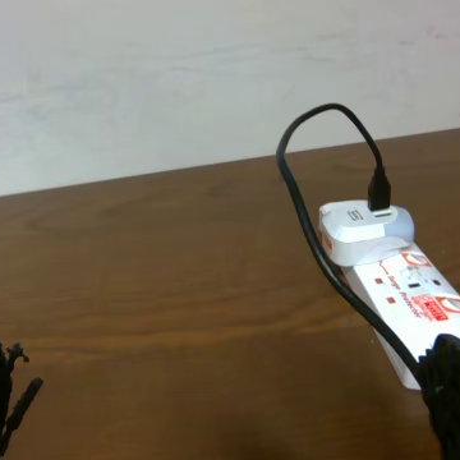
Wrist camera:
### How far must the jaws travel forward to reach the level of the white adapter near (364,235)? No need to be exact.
about 223 millimeters

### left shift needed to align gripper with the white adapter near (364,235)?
no

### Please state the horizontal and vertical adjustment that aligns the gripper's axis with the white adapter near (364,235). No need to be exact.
right by 120 millimeters and down by 70 millimeters

